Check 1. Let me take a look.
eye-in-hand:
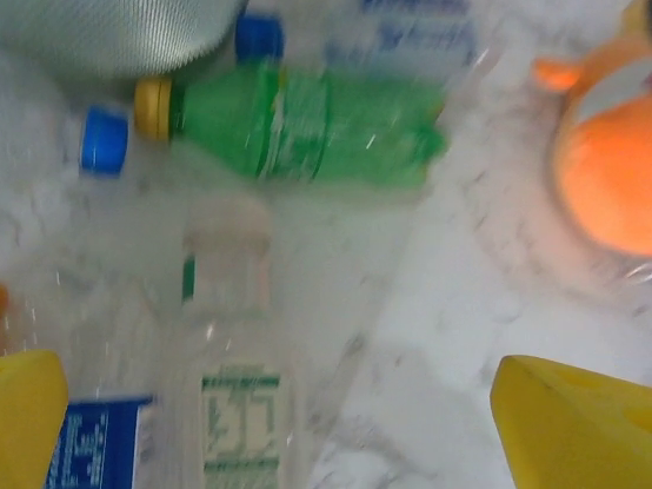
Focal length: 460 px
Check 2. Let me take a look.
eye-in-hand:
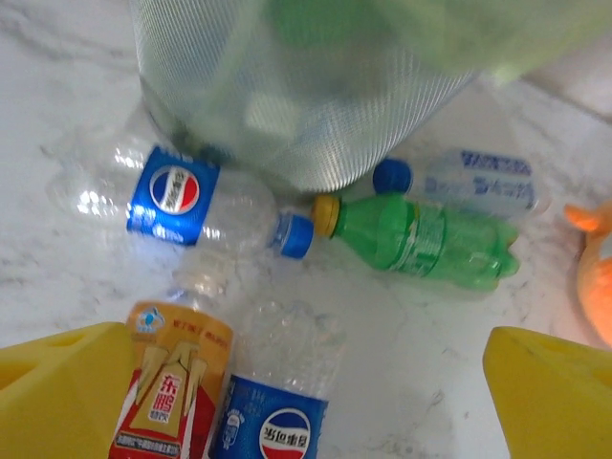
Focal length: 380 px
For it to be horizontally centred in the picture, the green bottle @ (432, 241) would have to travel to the left.
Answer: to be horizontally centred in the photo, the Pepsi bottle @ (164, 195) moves right.
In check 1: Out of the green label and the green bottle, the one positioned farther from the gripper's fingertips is the green bottle.
